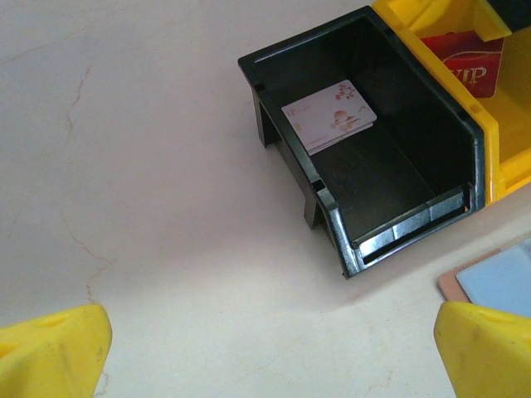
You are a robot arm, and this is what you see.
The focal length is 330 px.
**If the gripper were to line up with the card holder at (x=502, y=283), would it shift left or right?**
right

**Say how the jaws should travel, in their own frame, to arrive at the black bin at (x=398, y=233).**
92 millimeters to the right; 51 millimeters down; 130 millimeters forward

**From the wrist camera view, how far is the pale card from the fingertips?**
247 millimeters

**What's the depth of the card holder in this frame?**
244 millimeters

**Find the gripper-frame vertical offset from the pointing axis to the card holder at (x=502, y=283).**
91 millimeters down

